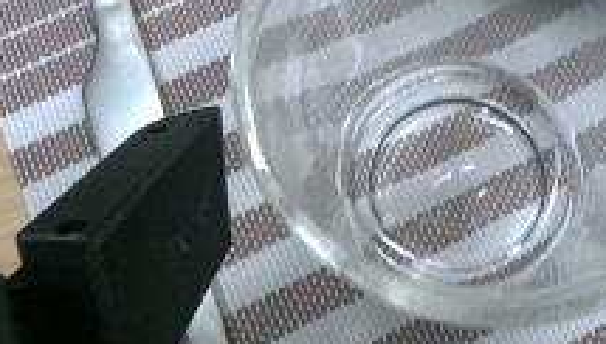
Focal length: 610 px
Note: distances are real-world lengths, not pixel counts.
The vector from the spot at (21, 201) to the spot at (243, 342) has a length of 7 centimeters.
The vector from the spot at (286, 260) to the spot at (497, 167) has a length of 6 centimeters.
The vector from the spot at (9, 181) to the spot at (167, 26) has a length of 6 centimeters.
